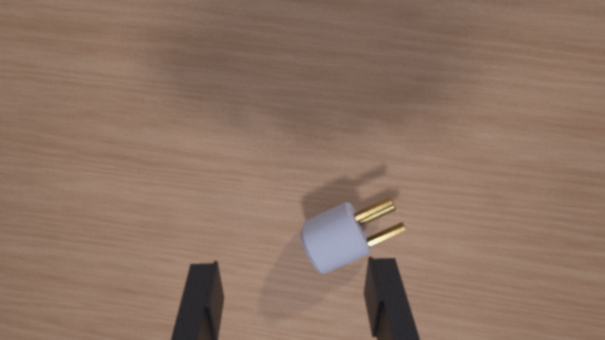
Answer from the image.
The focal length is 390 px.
Relative to the camera, the charger at (343, 234) sits at a depth of 16.3 centimeters.
Looking through the camera, the point at (205, 171) is about 19.1 centimeters away.
distance from the point at (205, 171) to the charger at (343, 234) is roughly 7.5 centimeters
From where the picture was taken, the point at (479, 130) is about 17.6 centimeters away.
Relative to the camera, the point at (428, 93) sits at a depth of 17.5 centimeters.
